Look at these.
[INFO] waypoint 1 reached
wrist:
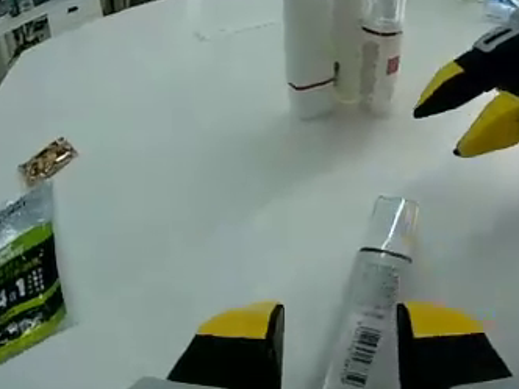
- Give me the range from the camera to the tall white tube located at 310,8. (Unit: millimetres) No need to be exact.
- Around 218 mm
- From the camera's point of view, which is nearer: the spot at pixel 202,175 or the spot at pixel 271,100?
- The spot at pixel 202,175
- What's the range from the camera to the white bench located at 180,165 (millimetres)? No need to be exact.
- Around 263 mm
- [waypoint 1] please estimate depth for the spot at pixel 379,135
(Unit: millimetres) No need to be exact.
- Around 262 mm
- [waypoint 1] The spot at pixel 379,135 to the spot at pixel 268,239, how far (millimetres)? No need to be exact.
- Around 138 mm
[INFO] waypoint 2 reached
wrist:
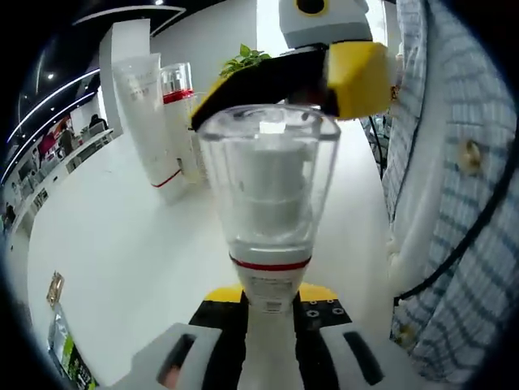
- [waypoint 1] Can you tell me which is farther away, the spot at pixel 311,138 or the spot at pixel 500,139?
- The spot at pixel 311,138
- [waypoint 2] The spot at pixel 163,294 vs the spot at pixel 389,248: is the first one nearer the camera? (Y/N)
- Y
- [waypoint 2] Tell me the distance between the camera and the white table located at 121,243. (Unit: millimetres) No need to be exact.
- Around 140 mm
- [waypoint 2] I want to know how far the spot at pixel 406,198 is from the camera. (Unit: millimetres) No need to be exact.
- Around 126 mm
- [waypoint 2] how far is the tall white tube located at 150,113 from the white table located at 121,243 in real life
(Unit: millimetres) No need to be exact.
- Around 145 mm
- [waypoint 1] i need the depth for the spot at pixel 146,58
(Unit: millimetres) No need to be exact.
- Around 464 mm
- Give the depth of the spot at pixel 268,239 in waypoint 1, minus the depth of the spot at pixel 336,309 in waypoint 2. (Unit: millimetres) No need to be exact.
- 131 mm
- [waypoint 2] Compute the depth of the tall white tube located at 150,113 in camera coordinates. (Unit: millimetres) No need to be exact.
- Around 124 mm
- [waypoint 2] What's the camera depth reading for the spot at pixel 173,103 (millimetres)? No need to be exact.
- Around 150 mm
